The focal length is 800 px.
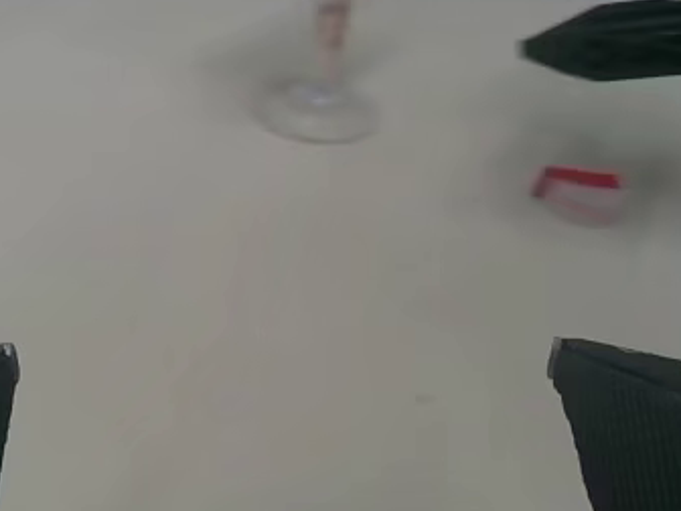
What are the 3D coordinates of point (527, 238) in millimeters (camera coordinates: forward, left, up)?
(345, -76, 6)

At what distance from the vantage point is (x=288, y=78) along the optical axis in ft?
1.410

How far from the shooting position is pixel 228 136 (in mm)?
373

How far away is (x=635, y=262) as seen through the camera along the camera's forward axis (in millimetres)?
343

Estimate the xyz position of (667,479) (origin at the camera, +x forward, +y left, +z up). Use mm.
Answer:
(82, -31, -22)

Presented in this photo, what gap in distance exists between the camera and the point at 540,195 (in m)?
0.370

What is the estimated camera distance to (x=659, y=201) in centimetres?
38.5

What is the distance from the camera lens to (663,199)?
0.385m

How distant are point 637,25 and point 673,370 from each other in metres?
0.258

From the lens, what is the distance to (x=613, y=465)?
0.093m

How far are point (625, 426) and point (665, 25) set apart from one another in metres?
0.258

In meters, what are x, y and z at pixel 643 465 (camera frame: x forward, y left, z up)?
(0.087, -0.031, -0.022)

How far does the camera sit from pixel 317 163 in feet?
1.200

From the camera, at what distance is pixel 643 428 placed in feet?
0.286

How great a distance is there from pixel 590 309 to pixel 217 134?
176 millimetres
